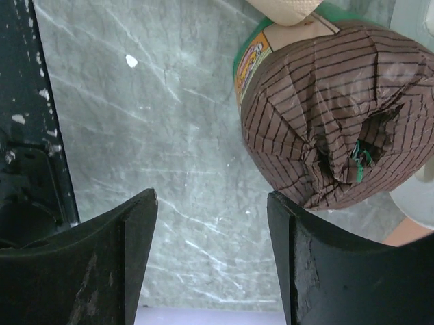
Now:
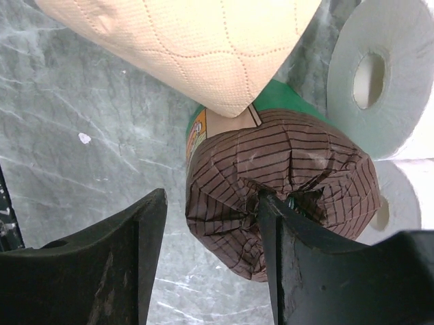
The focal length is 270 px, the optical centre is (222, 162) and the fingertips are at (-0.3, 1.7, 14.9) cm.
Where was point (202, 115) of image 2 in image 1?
[260, 37]
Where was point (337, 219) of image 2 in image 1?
[403, 146]
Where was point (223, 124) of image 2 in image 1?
[292, 35]
